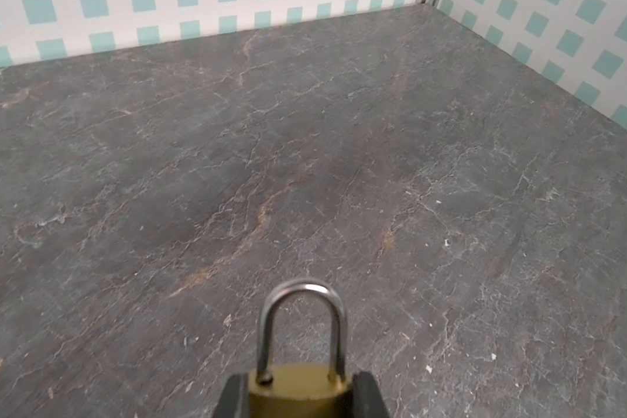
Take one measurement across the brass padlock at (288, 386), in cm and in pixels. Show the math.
Actual size ≈ 2.2 cm
Edge pixels: (249, 386), (349, 386)
Size in pixels = 349 − 249 = 100 px
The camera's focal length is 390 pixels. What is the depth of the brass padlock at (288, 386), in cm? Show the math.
Distance = focal length × actual size ÷ size in pixels = 390 × 2.2 ÷ 100 = 8.6 cm
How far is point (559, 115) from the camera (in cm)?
53.1
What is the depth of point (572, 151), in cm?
47.6
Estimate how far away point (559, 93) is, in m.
0.571
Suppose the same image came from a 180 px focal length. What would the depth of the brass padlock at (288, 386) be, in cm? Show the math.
Distance = focal length × actual size ÷ size in pixels = 180 × 2.2 ÷ 100 = 4.0 cm
